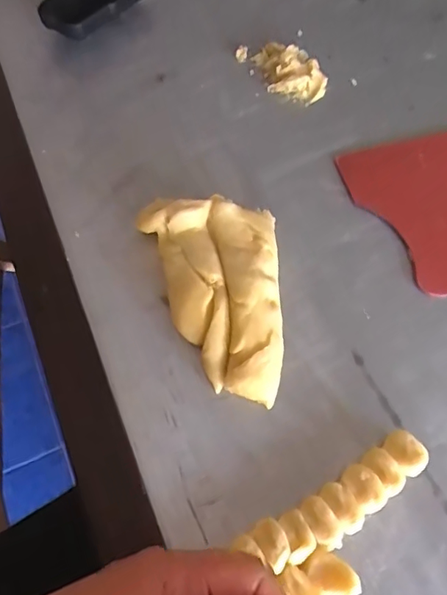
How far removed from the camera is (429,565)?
0.282m

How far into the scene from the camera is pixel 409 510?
293mm

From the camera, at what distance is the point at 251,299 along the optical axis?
1.083 feet

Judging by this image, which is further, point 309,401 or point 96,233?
point 96,233

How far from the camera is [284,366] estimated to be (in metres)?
0.328

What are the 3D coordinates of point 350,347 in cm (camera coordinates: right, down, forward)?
(8.2, 3.2, 33.6)

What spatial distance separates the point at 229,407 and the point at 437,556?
0.138m

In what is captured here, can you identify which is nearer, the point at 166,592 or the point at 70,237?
the point at 166,592

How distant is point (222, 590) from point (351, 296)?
0.673 ft

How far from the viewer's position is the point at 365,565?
0.925 feet

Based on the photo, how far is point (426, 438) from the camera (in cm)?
31.0

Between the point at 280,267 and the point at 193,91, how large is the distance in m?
0.196

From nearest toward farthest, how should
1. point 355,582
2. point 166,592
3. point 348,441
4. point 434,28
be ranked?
point 166,592 < point 355,582 < point 348,441 < point 434,28

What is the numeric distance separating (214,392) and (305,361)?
6.1 centimetres

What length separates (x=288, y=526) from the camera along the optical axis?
280 mm

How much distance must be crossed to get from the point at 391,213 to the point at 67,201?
0.242 metres

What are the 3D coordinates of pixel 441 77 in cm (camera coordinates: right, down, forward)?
(19.4, -19.6, 45.8)

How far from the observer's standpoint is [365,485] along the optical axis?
0.285 meters

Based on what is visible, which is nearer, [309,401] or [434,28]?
[309,401]

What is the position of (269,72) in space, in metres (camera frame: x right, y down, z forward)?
(0.041, -0.200, 0.456)

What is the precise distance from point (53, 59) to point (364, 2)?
0.303m

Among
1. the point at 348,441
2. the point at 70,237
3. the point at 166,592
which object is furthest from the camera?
the point at 70,237

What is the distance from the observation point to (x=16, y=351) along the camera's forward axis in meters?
1.126
